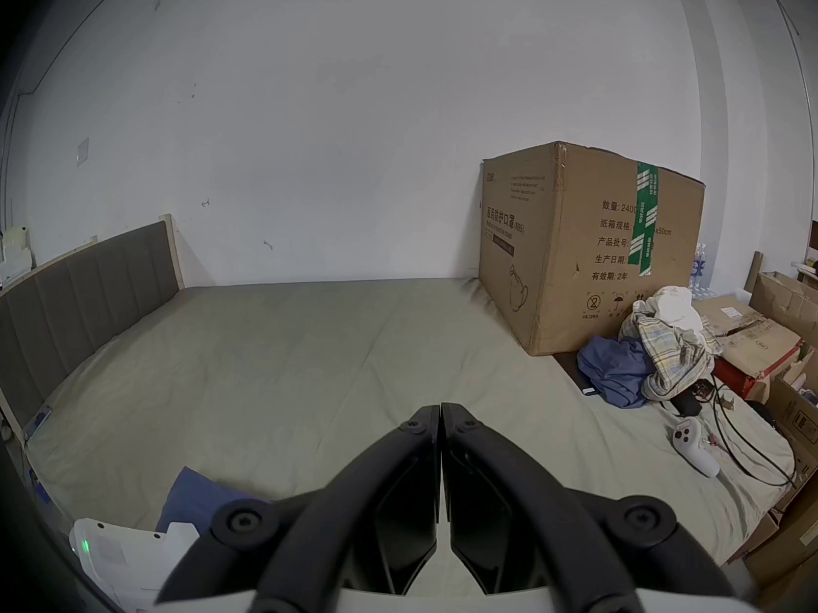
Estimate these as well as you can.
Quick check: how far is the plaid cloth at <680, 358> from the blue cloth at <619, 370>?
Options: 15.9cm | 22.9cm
15.9cm
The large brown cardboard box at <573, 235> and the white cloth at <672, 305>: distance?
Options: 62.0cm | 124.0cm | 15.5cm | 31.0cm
31.0cm
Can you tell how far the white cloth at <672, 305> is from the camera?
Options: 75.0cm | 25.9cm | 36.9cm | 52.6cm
52.6cm
